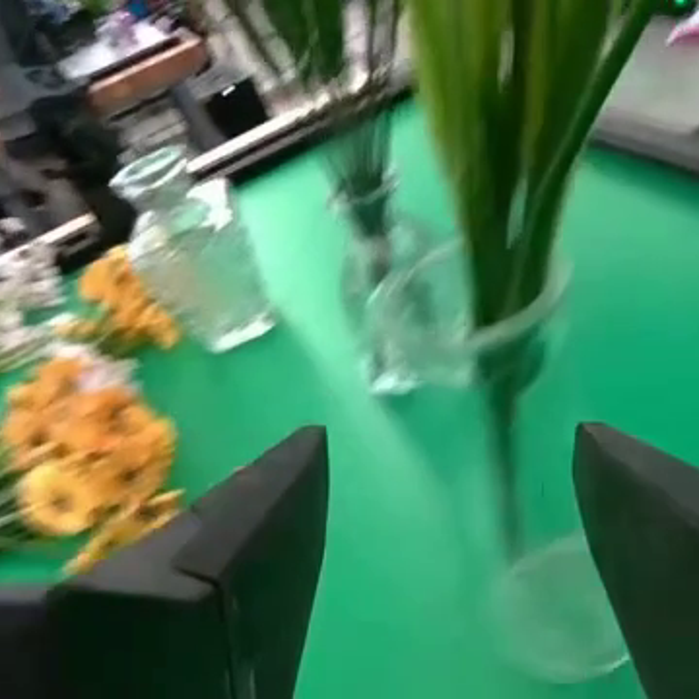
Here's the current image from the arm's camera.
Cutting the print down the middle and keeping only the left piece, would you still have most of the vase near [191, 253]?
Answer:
Yes
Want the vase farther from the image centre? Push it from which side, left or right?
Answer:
Right
